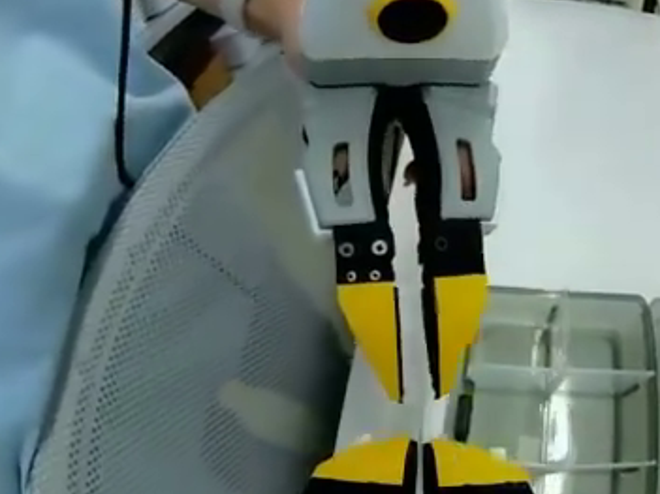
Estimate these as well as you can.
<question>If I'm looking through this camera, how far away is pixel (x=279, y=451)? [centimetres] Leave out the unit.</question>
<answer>27.0</answer>
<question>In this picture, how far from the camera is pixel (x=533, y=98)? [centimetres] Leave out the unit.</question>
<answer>37.9</answer>
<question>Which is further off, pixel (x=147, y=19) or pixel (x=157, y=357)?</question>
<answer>pixel (x=147, y=19)</answer>
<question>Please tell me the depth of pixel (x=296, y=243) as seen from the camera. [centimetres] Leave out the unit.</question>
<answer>31.6</answer>
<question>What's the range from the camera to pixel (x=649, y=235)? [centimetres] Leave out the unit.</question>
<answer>24.9</answer>
